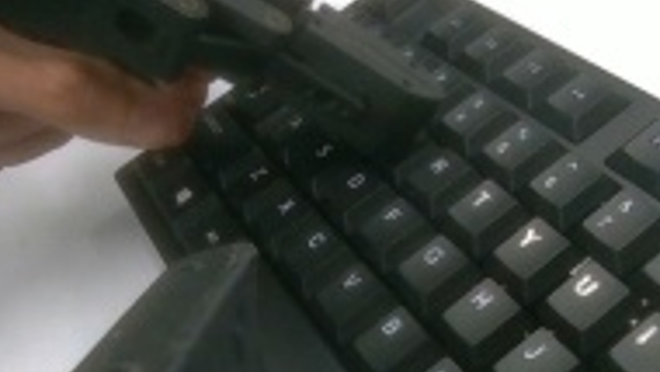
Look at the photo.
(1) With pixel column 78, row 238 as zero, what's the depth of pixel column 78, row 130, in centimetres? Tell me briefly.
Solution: That's about -6.5cm.
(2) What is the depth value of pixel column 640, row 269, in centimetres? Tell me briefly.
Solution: About 15.8cm from the camera.
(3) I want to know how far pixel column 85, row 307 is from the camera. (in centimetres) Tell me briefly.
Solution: Somewhere near 24.6cm.
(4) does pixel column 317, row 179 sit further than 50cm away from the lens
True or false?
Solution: false
